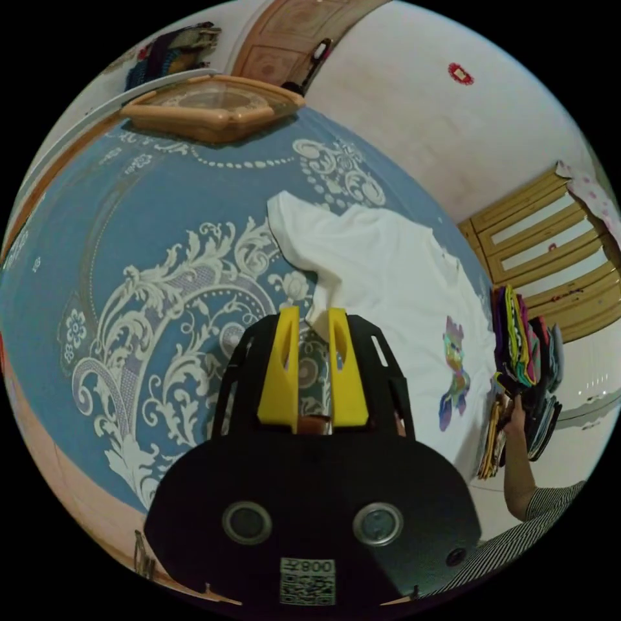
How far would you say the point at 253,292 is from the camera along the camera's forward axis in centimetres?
23.7

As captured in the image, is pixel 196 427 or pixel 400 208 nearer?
pixel 196 427

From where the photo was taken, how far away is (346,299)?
298mm

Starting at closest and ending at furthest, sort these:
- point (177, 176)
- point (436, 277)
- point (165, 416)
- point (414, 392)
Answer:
point (165, 416)
point (177, 176)
point (414, 392)
point (436, 277)

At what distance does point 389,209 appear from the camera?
446mm

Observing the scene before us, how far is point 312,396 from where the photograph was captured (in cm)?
24.0

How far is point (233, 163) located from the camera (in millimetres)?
267

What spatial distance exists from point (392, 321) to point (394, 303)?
0.127ft

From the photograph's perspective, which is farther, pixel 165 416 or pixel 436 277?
pixel 436 277

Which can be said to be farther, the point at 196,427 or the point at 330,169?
the point at 330,169

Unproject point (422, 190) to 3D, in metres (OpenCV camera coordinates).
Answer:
(0.505, -0.581, 0.629)

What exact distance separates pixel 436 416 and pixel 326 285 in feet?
1.356

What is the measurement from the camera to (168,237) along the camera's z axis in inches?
7.72

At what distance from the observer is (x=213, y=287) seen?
0.214m

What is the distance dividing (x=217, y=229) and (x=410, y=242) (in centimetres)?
45.8

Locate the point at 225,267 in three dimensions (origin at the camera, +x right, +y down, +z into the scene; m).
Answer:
(-0.121, -0.067, 0.227)

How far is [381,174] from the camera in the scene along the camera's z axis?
1.614 feet

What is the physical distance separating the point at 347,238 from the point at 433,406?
0.426 metres

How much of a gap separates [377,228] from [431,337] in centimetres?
29.3

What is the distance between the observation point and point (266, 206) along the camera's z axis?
277 mm

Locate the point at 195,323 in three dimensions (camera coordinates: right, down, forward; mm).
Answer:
(-145, 9, 195)

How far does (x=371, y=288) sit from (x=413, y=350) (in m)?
0.162

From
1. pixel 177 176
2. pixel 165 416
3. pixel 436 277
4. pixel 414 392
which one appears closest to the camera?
pixel 165 416
